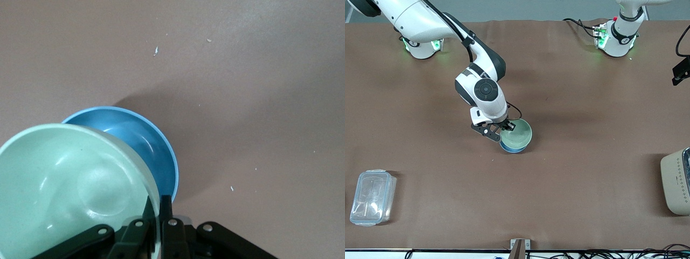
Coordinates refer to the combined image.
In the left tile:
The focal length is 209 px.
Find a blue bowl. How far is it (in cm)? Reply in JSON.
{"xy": [143, 142], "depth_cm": 23.7}
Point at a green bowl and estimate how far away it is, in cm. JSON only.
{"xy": [71, 183], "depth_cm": 18.6}
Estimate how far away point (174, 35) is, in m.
0.23
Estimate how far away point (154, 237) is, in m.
0.12
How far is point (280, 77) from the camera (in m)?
0.23
